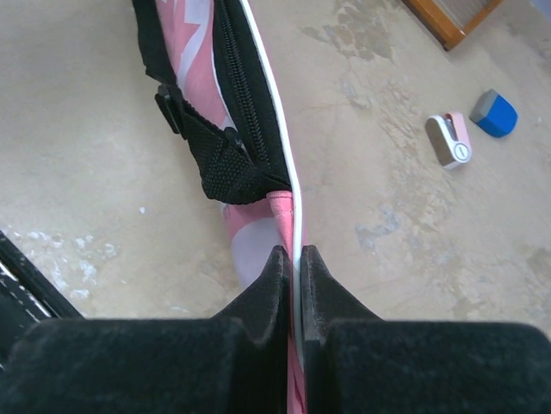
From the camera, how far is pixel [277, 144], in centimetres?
Maybe 13.5cm.

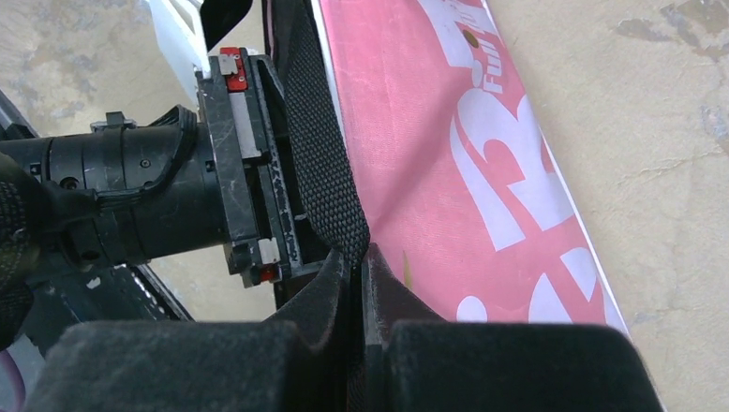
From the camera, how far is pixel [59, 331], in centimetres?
Maybe 33.3cm.

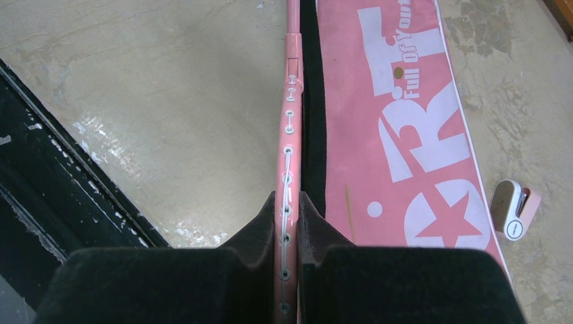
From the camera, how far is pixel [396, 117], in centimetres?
Maybe 29.5cm.

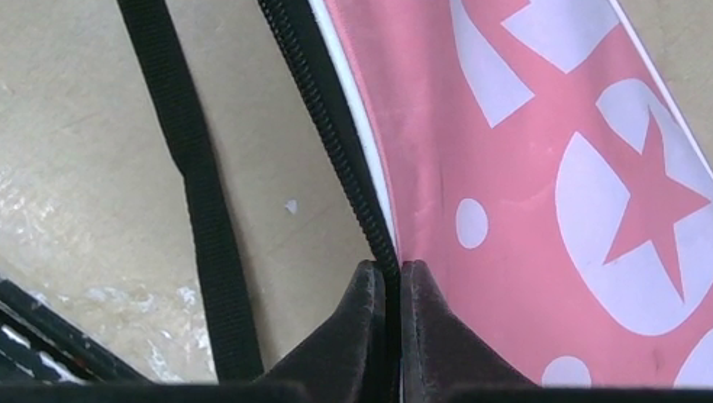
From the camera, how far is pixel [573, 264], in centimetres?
Maybe 25.7cm.

